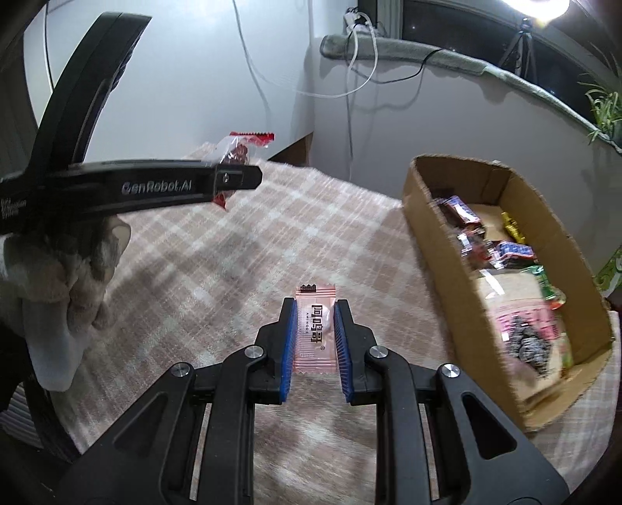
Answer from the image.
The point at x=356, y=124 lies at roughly 24.1 in from the camera.
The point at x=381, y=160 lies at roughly 25.3 in from the camera.
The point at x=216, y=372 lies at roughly 2.7 in from the camera.
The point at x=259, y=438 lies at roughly 4.5 in from the camera.
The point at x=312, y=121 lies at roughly 26.8 in from the camera.
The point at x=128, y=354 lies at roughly 5.7 in from the camera.
